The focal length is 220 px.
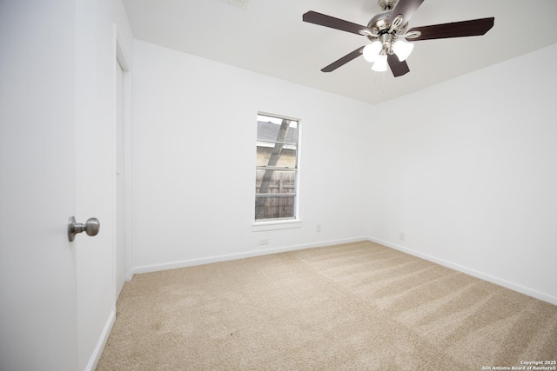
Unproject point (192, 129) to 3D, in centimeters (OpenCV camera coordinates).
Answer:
(-107, -71, 269)

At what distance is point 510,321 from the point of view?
1.89 meters

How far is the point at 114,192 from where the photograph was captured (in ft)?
5.42

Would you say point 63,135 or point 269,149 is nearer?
point 63,135

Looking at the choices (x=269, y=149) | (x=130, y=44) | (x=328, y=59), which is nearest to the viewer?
(x=130, y=44)

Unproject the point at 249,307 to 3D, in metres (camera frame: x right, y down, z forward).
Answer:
(-0.27, 1.11, 1.97)

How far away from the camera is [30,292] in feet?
1.69

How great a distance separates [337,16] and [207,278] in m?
2.95

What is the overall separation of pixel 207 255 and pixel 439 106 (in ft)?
12.8

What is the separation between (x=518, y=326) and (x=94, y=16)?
3.83m

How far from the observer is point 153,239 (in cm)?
255

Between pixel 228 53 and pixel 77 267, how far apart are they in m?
2.54

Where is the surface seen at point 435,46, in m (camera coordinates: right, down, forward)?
(1.66, -1.47, 2.28)

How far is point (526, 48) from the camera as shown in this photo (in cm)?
227

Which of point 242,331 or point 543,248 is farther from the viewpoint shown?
point 543,248

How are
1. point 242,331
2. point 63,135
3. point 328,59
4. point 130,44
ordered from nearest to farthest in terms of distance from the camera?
point 63,135, point 242,331, point 130,44, point 328,59

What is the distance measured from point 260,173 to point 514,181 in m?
3.11

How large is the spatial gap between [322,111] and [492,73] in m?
2.12

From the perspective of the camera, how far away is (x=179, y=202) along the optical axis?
267 cm

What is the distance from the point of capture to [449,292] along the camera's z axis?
7.63 feet

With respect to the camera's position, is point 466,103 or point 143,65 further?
point 466,103

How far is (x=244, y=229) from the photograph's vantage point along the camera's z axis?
309cm

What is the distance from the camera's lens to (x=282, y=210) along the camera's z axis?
139 inches
